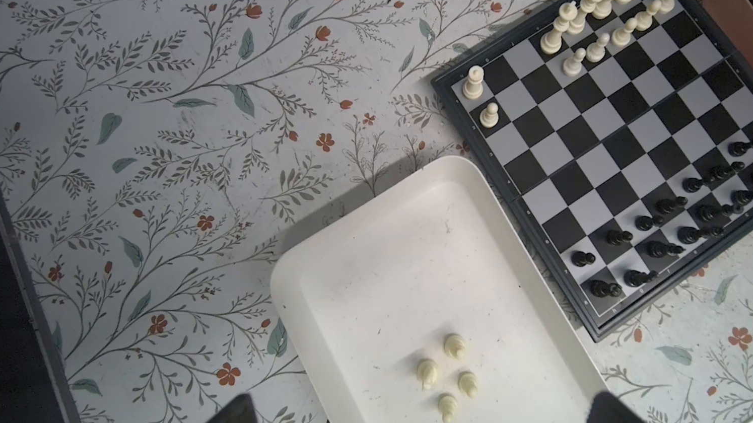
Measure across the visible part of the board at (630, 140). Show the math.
Physical size ≈ 24.8 cm
Opposite edges: (539, 12), (713, 256)
Size in pixels = √((713 − 539)² + (256 − 12)²) = 300 px
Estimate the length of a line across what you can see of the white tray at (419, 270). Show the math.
Physical size ≈ 18.9 cm
Opposite edges: (330, 419), (549, 290)
Size in pixels = √((549 − 330)² + (419 − 290)²) = 254 px
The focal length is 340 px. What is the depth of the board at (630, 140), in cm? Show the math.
Distance = focal length × physical size ÷ size in pixels = 340 × 24.8 ÷ 300 = 28.1 cm
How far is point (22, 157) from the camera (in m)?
0.321
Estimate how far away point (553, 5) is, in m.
0.314
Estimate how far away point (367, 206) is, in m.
0.273
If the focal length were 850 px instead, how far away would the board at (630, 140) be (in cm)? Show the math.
Distance = focal length × physical size ÷ size in pixels = 850 × 24.8 ÷ 300 = 70.3 cm
